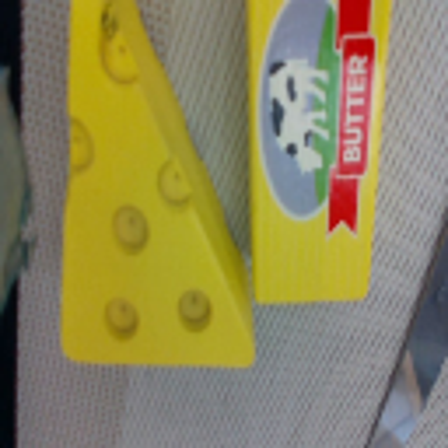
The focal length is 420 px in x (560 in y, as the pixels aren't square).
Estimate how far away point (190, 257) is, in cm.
10.9
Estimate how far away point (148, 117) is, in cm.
9.9
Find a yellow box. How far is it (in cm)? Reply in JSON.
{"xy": [316, 68], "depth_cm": 10.4}
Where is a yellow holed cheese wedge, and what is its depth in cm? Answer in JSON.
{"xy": [155, 274], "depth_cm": 11.0}
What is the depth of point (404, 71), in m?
0.123
